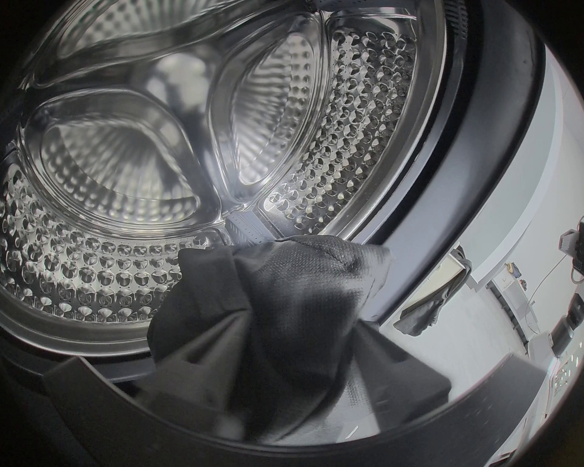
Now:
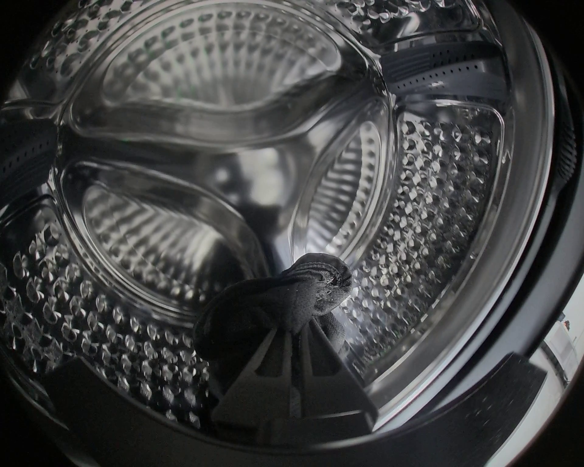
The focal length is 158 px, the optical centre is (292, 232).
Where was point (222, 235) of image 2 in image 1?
[155, 131]
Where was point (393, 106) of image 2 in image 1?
[325, 22]
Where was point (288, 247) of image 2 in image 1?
[216, 138]
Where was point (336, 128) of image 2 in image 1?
[257, 34]
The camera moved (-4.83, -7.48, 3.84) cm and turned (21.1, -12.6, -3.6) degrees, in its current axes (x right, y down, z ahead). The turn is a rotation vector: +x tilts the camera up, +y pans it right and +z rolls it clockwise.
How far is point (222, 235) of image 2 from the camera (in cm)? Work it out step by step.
Match in image 1: (155, 131)
Lens distortion: too large to triangulate
Depth by eye ≈ 17.1 cm
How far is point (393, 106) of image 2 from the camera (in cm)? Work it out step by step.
Match in image 1: (325, 22)
Lens distortion: too large to triangulate
Depth by eye ≈ 18.5 cm
